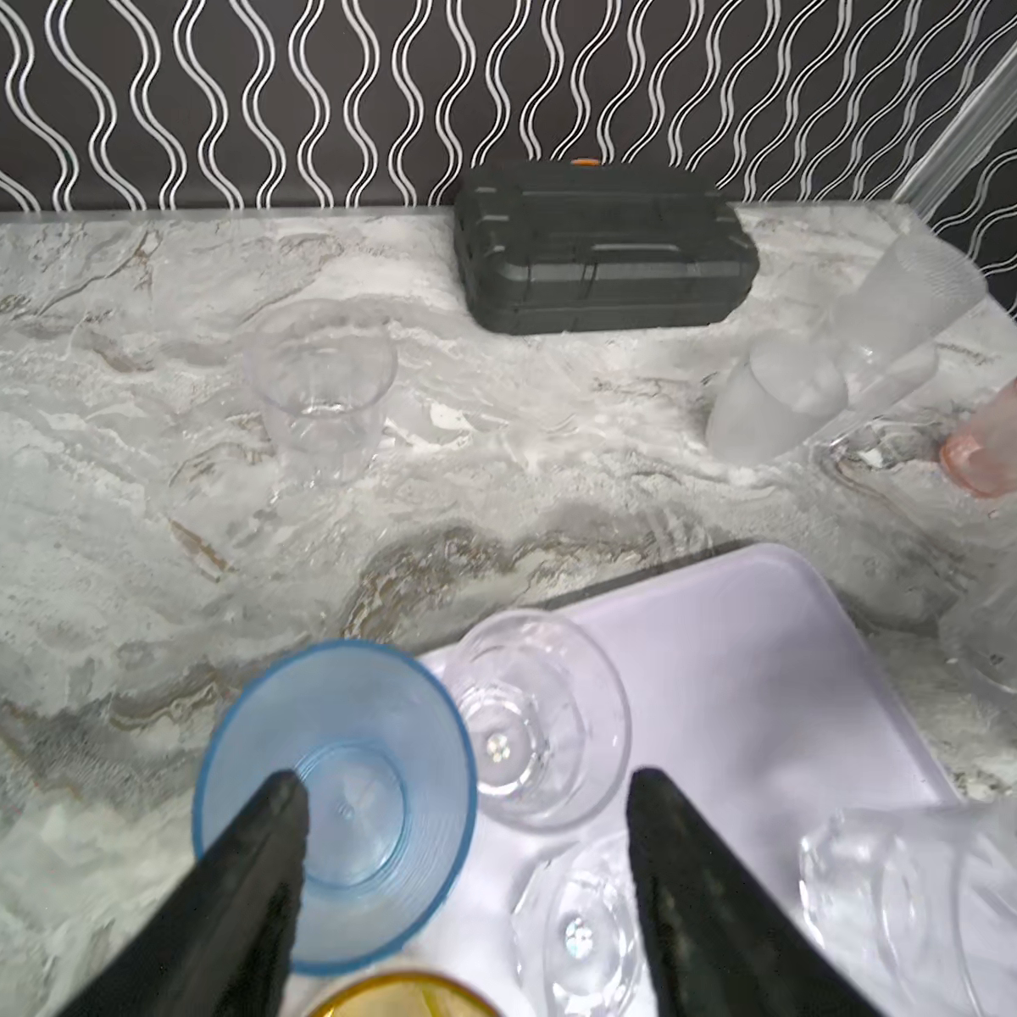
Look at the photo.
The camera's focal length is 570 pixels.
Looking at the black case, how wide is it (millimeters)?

141 mm

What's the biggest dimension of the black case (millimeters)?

248 mm

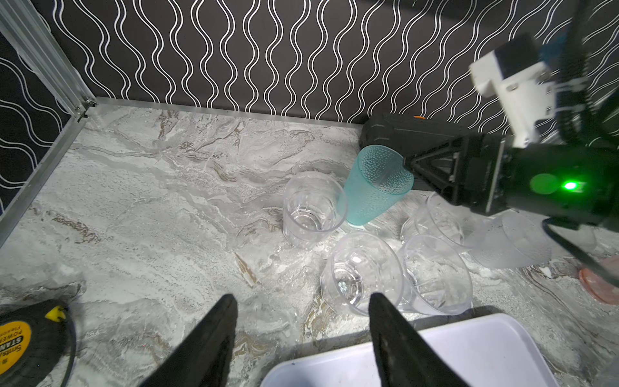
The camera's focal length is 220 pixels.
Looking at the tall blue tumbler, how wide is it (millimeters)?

94 mm

